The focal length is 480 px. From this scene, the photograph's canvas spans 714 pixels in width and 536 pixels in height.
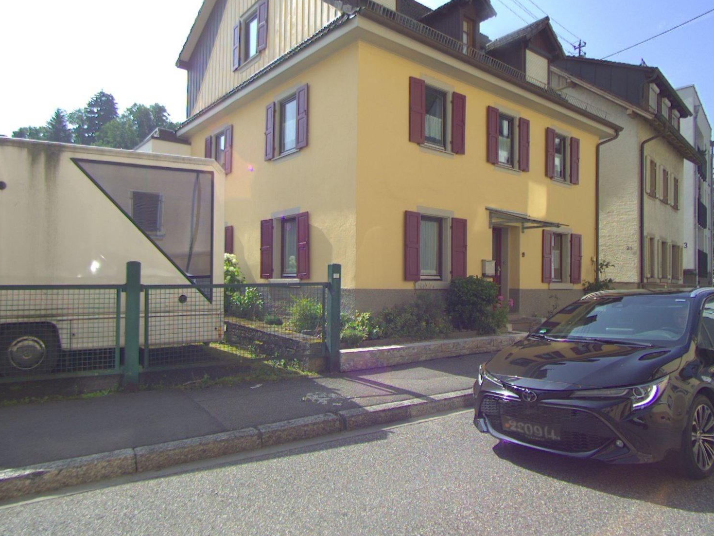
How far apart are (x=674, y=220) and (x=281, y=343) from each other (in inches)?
870

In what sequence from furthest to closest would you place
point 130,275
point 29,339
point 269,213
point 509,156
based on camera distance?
point 509,156, point 269,213, point 29,339, point 130,275

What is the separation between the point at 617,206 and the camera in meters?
17.8

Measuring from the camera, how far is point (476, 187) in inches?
452

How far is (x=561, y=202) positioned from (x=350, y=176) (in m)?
7.82

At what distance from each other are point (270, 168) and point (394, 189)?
323 centimetres

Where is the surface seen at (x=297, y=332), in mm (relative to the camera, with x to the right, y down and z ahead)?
(-921, 952, 7314)

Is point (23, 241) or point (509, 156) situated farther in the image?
point (509, 156)

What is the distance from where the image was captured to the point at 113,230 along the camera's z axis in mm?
6624

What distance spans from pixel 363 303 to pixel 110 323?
4.43 meters

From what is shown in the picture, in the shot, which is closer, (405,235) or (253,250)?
(405,235)

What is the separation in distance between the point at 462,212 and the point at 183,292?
662cm

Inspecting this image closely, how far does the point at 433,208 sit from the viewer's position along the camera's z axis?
10.5 meters

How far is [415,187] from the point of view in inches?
400

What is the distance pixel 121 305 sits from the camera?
5.74 metres

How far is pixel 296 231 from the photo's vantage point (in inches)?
401

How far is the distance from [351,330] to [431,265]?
3.53 meters

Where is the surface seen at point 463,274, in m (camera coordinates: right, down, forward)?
(2.22, 0.13, 10.27)

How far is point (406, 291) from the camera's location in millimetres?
9827

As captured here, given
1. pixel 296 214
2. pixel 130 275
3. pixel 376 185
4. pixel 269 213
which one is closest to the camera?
pixel 130 275

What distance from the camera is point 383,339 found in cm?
860

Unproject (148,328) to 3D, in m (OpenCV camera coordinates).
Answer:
(-3.13, 0.87, 6.95)

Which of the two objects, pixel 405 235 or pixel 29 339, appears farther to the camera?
pixel 405 235
